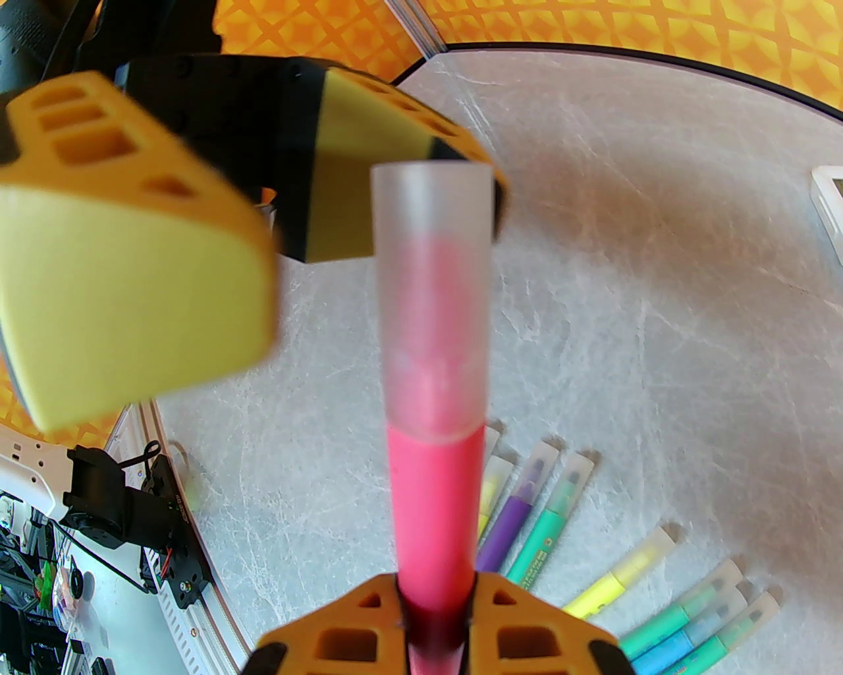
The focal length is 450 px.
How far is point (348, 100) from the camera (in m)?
0.096
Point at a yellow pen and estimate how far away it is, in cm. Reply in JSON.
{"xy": [654, 549], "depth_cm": 19.4}
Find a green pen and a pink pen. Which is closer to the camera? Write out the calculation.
Green pen: pixel (543, 538), depth ≈ 22.2 cm
Pink pen: pixel (431, 209), depth ≈ 4.7 cm
Compare the depths: 4.7 < 22.2
Closer: pink pen
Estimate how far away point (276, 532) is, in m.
0.330
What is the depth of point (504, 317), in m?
0.312
